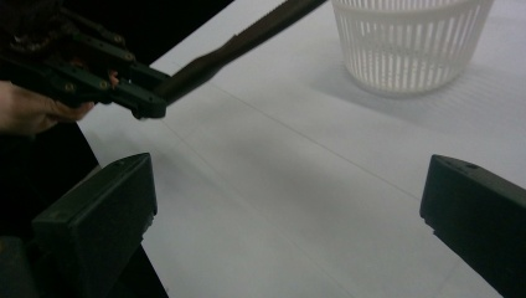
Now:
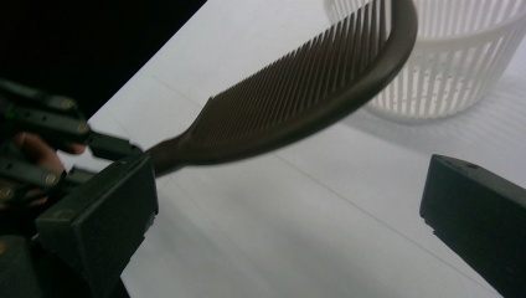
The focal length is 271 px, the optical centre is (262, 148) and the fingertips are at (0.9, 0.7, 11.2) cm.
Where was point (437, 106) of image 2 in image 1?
[416, 81]
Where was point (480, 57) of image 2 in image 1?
[448, 34]
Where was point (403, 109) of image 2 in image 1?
[389, 84]
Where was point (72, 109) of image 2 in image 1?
[121, 44]
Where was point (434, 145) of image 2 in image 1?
[415, 115]
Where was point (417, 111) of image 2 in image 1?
[400, 85]
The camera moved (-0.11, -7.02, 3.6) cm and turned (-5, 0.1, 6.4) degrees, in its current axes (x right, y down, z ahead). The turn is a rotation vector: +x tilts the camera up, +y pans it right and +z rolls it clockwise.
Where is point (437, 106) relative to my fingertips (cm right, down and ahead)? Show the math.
Same point in image 1: (416, 81)
Lens distortion: small
Corrected for the turn = (416, 81) rotated by (5, -0.1, -6.4) degrees = (410, 38)
Parallax in y = 38 − 106 = -68 px
Pixels from centre = 38 − 148 = -110 px
Depth = (focal length × move down − pixels from centre × move ahead) ÷ parallax = (271 × (-7.02) − (-110) × 3.6) ÷ (-68) = (-1902.42 − (-396)) ÷ (-68) = -1506.42 ÷ (-68) = 22.2 cm
Right of the camera = (x − centre x) × depth ÷ focal length = (437 − 262) × 22.2 ÷ 271 = 14.3 cm
Down from the camera = (y − centre y) × depth ÷ focal length = (106 − 148) × 22.2 ÷ 271 = -3.4 cm
Offset = (right, down, depth) − fingertips = (14.3, -3.4, 22.2) − (0.9, 0.7, 11.2) = (13.4, -4.1, 11.0) cm
Between the fingers? no
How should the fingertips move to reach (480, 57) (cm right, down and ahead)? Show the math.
Same point in image 1: (448, 34)
Lens distortion: small
Corrected for the turn = (448, 34) rotated by (5, -0.1, -6.4) degrees = (440, -16)
Parallax in y = -16 − 57 = -73 px
Pixels from centre = -16 − 148 = -164 px
Depth = (focal length × move down − pixels from centre × move ahead) ÷ parallax = (271 × (-7.02) − (-164) × 3.6) ÷ (-73) = (-1902.42 − (-590.4)) ÷ (-73) = -1312.02 ÷ (-73) = 18.0 cm
Right of the camera ≈ 14.7 cm
Down from the camera ≈ -6.1 cm
Offset = (right, down, depth) − fingertips = (14.7, -6.1, 18.0) − (0.9, 0.7, 11.2) = (13.8, -6.8, 6.8) cm
Between the fingers? no
